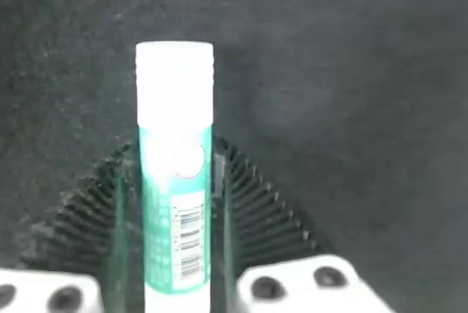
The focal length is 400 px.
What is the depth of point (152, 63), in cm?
12.0
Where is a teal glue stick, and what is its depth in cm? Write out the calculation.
Position in the image: (175, 69)
Endpoints: (143, 177), (210, 177)
Apparent size = 210 - 143 = 67 px
Physical size: about 2.1 cm
Distance from the camera = focal length * physical size / apparent size = 400 * 2.1 / 67 = 12.5 cm
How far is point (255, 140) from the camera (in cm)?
16.1
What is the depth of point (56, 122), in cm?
15.3
